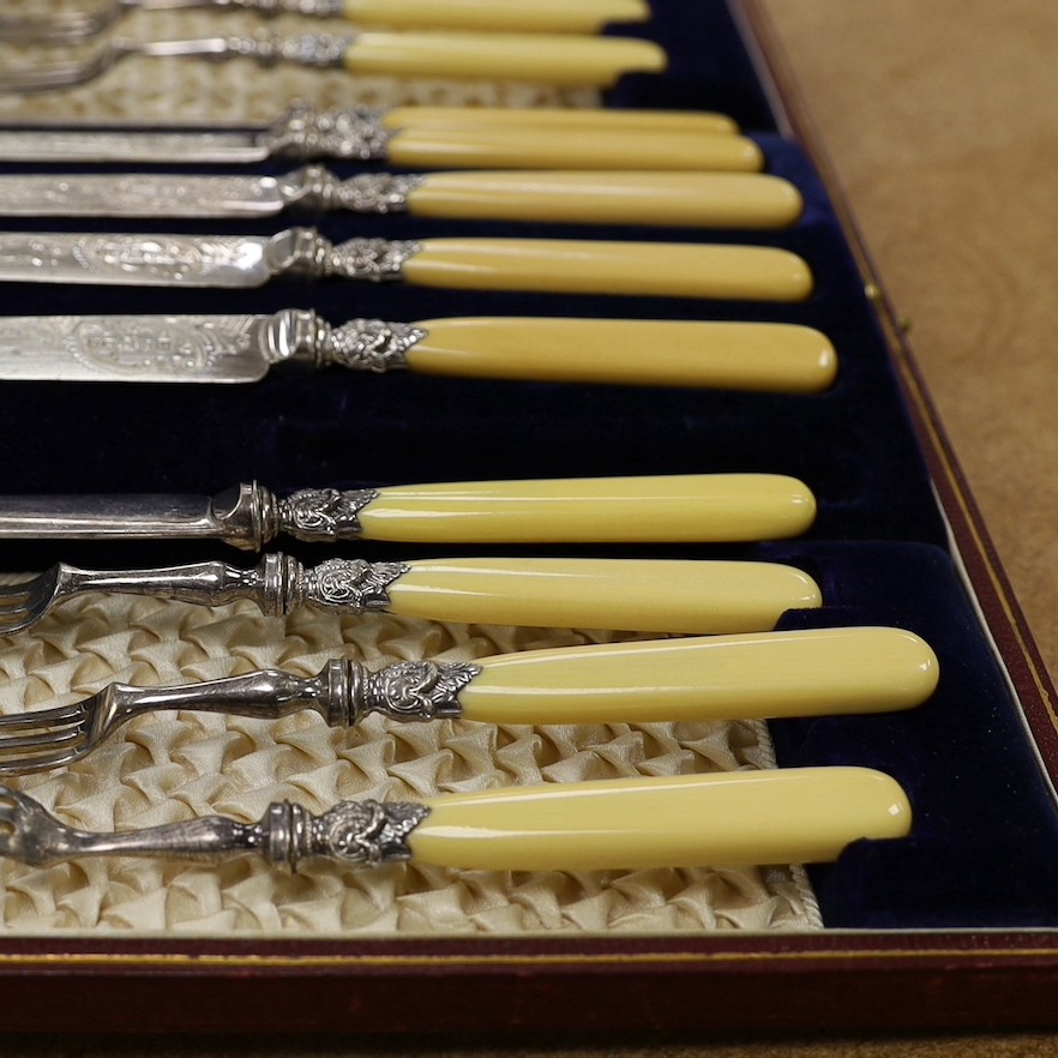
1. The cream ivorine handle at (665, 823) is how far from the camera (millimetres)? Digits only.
307
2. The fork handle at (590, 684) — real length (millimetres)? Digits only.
127
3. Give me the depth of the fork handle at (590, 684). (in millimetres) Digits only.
322
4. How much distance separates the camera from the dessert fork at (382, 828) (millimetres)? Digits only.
310
